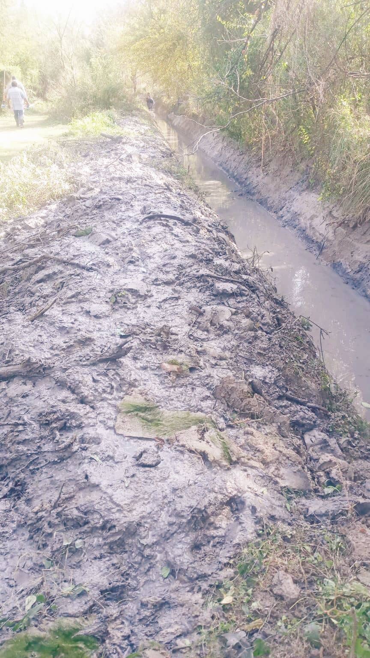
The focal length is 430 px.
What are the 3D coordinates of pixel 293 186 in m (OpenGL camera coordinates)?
(2.45, 3.19, -9.69)

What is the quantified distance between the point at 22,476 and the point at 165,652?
4.88 feet

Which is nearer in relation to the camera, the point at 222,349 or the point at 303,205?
the point at 222,349

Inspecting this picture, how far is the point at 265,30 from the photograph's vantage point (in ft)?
28.3

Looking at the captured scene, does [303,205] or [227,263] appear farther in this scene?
[303,205]

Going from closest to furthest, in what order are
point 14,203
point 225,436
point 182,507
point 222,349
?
point 182,507 < point 225,436 < point 222,349 < point 14,203

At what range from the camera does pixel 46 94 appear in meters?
22.9

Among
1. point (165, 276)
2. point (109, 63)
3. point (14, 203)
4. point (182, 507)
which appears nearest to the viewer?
point (182, 507)

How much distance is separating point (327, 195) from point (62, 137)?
858cm

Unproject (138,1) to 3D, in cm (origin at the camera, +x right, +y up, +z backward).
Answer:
(-207, 1444, -1900)

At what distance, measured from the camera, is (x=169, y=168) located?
11062 mm

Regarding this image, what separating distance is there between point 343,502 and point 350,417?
139 cm

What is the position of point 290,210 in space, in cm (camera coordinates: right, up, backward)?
(232, 259, -948)

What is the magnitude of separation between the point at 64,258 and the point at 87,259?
12.5 inches

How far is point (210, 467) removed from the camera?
303 cm

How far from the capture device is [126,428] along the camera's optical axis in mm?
3318

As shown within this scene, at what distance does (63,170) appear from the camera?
8.99 m

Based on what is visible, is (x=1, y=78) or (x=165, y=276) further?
(x=1, y=78)

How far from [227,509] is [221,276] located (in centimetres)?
342

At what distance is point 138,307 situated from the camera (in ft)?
16.4

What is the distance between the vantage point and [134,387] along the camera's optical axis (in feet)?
12.4

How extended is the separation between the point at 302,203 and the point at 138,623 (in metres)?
8.48

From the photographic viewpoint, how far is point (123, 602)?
236 cm
